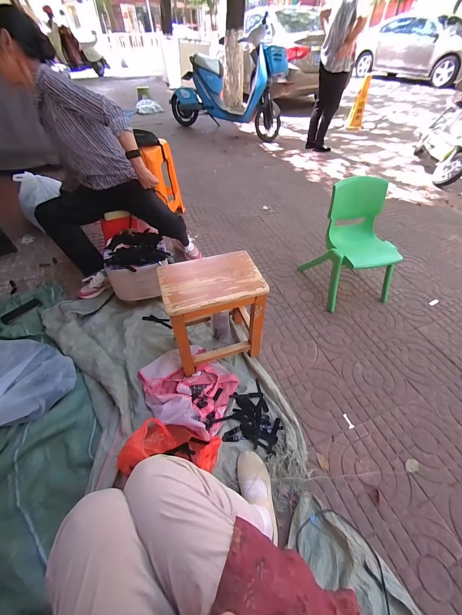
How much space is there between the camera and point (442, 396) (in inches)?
35.19

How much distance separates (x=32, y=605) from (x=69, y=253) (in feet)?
3.56

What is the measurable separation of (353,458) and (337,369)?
30.4cm

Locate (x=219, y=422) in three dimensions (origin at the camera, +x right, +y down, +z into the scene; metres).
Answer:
(-0.040, 0.386, 0.810)

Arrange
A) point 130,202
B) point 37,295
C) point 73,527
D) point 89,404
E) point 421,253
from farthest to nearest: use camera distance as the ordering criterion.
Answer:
point 421,253 → point 130,202 → point 37,295 → point 89,404 → point 73,527

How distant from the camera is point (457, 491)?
0.71 metres

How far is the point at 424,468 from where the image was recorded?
743 millimetres

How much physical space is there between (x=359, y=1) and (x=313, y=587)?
310.3 cm

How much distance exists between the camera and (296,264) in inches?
54.25

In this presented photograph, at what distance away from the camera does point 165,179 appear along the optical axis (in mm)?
1423

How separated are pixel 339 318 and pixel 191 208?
1252 millimetres

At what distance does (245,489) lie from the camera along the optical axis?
0.67 meters

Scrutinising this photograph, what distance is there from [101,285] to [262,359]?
2.703ft

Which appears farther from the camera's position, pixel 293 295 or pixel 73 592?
pixel 293 295

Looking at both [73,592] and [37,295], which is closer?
[73,592]

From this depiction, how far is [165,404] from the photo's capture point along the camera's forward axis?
2.615 feet

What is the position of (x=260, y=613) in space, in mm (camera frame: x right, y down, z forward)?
(38, 388, 306)

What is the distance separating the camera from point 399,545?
2.091 feet

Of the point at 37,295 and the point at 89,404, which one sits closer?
the point at 89,404

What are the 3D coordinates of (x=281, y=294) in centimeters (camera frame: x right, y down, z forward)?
(25.5, -6.6, 121.2)

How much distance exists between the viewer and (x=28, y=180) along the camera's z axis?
4.538 feet

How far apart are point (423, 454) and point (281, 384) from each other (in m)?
0.48

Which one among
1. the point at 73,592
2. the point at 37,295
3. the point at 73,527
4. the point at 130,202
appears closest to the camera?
the point at 73,592
